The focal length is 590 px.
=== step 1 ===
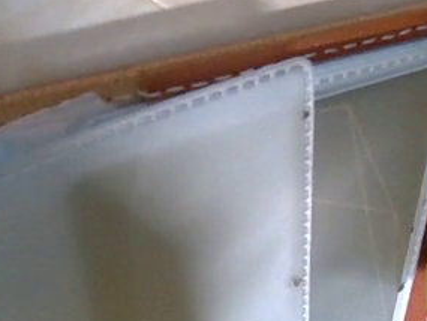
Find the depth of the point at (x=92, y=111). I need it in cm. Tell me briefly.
6.5 centimeters.
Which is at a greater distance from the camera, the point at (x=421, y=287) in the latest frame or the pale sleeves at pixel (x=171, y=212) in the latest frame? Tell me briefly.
The point at (x=421, y=287) in the latest frame, by depth.
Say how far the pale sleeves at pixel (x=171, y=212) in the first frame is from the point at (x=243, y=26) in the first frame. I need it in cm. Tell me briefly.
2.4 centimeters or so.
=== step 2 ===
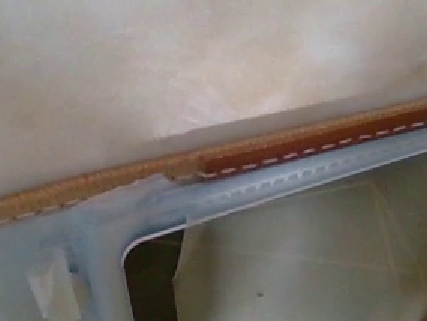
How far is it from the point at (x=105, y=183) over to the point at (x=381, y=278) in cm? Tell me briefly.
Somewhere around 5.0 centimeters.
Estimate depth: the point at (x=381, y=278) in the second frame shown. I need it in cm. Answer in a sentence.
I'd say 9.8 centimeters.
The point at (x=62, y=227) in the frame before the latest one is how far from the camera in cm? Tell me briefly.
Roughly 6.6 centimeters.
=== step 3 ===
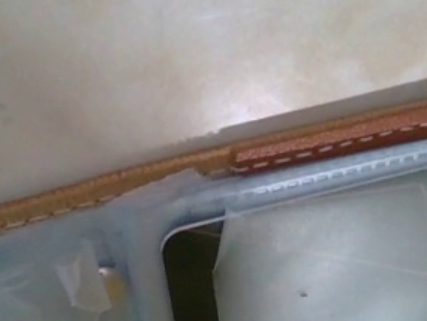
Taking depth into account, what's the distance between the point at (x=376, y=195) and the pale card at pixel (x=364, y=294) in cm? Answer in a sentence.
They're about 1.7 centimeters apart.
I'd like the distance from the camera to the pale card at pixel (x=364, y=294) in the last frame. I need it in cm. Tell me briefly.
Close to 9.4 centimeters.
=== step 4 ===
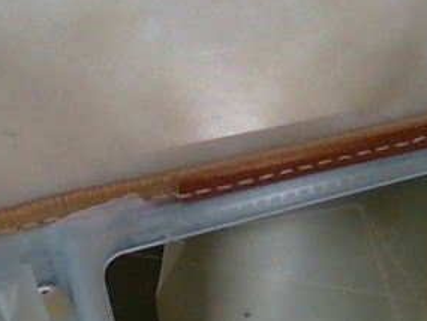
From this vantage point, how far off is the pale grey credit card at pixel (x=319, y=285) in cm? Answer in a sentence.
That's 9.4 centimeters.
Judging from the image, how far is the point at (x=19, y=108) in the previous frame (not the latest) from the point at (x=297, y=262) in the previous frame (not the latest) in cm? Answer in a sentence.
I get 4.5 centimeters.
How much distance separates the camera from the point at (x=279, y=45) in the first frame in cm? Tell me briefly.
Roughly 7.4 centimeters.
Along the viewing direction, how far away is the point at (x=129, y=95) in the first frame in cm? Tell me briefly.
Estimated at 6.7 centimeters.
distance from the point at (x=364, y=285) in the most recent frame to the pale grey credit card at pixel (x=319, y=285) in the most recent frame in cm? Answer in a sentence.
They're about 0.8 centimeters apart.
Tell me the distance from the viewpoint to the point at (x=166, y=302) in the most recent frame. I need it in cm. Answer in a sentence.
It's roughly 8.6 centimeters from the lens.
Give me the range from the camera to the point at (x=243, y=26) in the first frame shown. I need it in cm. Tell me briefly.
7.2 centimeters, roughly.
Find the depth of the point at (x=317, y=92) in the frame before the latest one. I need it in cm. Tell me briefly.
Estimated at 8.1 centimeters.
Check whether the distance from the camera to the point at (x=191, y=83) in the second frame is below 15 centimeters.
yes
